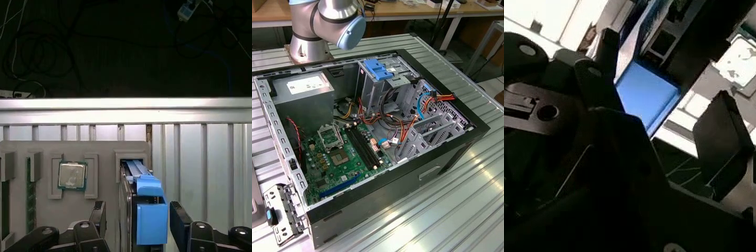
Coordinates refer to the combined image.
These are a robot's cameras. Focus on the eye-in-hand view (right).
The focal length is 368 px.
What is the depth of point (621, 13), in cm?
25.3
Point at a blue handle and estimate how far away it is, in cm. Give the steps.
Pixel: (644, 90)
Edge pixels: (618, 77), (668, 114)
Apparent size = sqrt((668 - 618)**2 + (114 - 77)**2) = 62 px
Physical size ~ 2.2 cm
Distance from the camera = focal length * physical size / apparent size = 368 * 2.2 / 62 = 13.1 cm
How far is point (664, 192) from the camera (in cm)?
7.8
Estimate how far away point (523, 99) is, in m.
0.099
